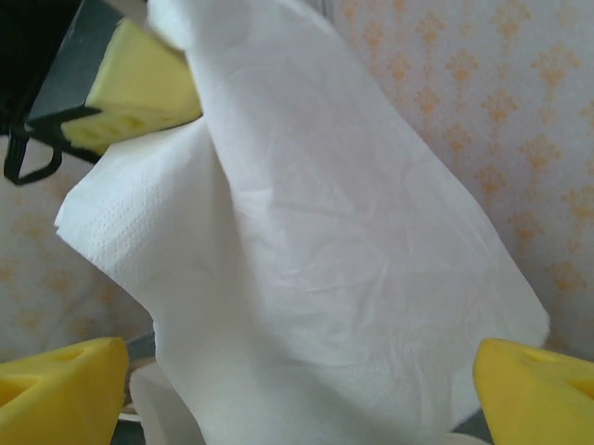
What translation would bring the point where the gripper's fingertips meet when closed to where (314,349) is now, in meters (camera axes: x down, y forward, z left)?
(0.016, 0.048, -0.005)

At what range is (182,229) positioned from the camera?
0.130 m

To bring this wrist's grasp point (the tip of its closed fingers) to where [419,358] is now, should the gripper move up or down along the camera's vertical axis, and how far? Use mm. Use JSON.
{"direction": "down", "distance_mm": 19}

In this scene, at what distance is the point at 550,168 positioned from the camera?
526 mm

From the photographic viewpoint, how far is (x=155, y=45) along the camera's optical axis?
13.0cm

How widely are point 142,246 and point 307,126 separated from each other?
74 millimetres

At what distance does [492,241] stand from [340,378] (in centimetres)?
8.7

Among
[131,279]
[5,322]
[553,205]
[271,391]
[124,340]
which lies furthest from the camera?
[124,340]

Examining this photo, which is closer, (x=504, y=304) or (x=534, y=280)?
(x=504, y=304)

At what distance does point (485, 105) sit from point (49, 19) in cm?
59.7

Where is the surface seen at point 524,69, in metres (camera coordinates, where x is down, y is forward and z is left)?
(-0.216, 0.515, -0.321)

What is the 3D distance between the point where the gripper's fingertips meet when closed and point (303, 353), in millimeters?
54

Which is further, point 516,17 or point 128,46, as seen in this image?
point 516,17

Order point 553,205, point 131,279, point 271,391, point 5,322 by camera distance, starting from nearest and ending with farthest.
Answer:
1. point 131,279
2. point 271,391
3. point 553,205
4. point 5,322

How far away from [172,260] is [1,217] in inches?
27.95

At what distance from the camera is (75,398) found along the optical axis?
2.88 inches

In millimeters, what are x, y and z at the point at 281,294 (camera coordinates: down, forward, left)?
(29, 139, 7)

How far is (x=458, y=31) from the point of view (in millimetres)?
582

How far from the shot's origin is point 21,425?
0.197ft

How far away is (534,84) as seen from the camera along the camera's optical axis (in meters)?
0.511

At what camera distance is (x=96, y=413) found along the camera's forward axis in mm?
80

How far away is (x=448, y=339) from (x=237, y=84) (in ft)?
0.420

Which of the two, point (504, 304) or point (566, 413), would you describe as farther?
point (504, 304)

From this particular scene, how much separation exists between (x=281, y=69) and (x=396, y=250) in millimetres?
84

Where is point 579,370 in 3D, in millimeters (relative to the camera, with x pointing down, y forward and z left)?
(31, 73, -56)

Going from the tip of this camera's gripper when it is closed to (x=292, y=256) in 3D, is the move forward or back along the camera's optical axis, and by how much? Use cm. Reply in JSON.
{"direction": "forward", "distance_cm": 4.1}

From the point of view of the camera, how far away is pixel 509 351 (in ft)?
0.264
